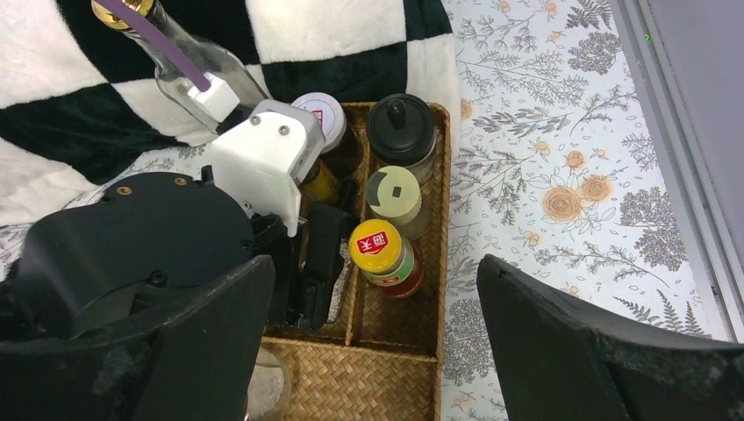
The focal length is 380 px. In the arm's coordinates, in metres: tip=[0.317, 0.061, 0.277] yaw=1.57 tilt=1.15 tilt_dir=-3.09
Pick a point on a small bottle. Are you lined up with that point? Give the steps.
Small bottle: pixel (386, 256)
Spot straight below the gripper: (403, 292)
Offset right in the image ≈ -0.006 m
Offset up in the image ≈ 0.019 m
Image right, in the arm's axes = (cos(yaw), sin(yaw)) = (cos(1.57), sin(1.57)) = (0.001, 1.000)
Image up, in the arm's axes = (-sin(yaw), cos(yaw)) = (-1.000, 0.001)
Move = offset right × image right + offset up × image up = -0.006 × (0.001, 1.000) + 0.019 × (-1.000, 0.001) = (-0.019, -0.006) m
Goal = tip + move = (0.317, 0.061) + (-0.019, -0.006) = (0.298, 0.055) m
Length of the move = √((-0.019)² + (-0.006)²) = 0.01992 m
Lined up (within 0.02 m)? 0.01992 < 0.02, so yes
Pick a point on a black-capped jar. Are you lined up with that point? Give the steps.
Black-capped jar: pixel (401, 131)
Spot straight below the gripper: (403, 292)
Offset right in the image ≈ 0.003 m
Offset up in the image ≈ 0.139 m
Image right, in the arm's axes = (cos(yaw), sin(yaw)) = (cos(1.57), sin(1.57)) = (0.001, 1.000)
Image up, in the arm's axes = (-sin(yaw), cos(yaw)) = (-1.000, 0.001)
Move = offset right × image right + offset up × image up = 0.003 × (0.001, 1.000) + 0.139 × (-1.000, 0.001) = (-0.139, 0.003) m
Goal = tip + move = (0.317, 0.061) + (-0.139, 0.003) = (0.178, 0.064) m
Length of the move = √((-0.139)² + 0.003²) = 0.139 m
Lined up (within 0.02 m)? 0.139 ≥ 0.02, so no
